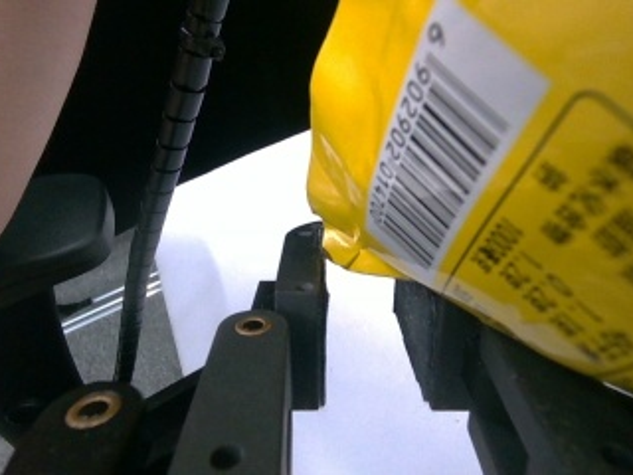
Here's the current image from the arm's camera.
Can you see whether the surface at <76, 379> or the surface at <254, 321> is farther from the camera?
The surface at <76, 379>
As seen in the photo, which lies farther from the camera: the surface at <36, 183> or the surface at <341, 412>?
The surface at <36, 183>
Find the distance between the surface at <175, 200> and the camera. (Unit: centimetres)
36.5 centimetres
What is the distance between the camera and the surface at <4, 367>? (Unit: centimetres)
27.6 centimetres
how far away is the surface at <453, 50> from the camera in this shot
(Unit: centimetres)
4.5 centimetres
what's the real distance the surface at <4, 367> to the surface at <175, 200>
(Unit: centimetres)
16.4 centimetres
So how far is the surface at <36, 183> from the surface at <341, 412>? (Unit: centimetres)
22.6 centimetres
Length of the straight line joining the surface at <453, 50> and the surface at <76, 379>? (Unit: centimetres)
35.5 centimetres
